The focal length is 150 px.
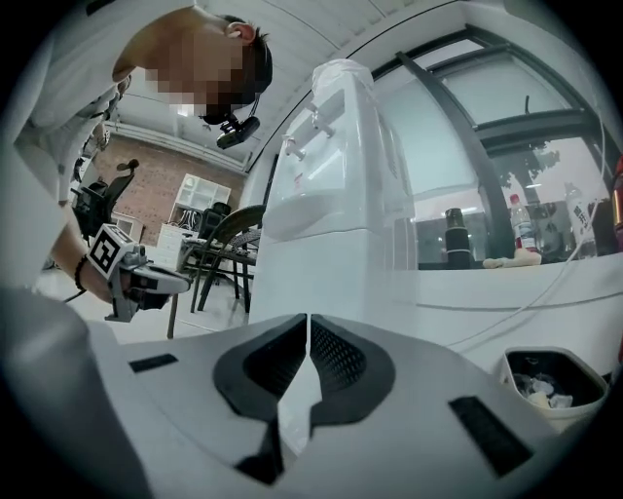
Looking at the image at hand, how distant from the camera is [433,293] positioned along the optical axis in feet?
0.965

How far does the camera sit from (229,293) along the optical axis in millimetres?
1455

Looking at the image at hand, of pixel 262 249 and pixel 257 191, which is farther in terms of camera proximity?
pixel 257 191

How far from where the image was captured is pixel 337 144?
24.8 cm

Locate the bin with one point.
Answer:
[552, 382]

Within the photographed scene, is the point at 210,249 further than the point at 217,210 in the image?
No

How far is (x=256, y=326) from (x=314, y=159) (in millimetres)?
324

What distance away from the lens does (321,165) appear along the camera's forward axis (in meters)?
0.272

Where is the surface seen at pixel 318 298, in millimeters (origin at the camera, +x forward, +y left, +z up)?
(169, -8, -68)

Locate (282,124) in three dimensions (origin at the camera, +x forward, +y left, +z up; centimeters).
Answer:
(205.3, 49.5, 200.1)

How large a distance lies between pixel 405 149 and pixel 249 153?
11.267 ft

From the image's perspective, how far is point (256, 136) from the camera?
256.6 cm

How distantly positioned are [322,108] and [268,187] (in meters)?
2.494

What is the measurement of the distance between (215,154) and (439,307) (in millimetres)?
3954

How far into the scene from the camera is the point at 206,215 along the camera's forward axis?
165.9 centimetres

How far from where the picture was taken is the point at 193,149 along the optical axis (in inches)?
92.33

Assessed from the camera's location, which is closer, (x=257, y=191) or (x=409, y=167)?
(x=409, y=167)

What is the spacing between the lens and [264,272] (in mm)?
304
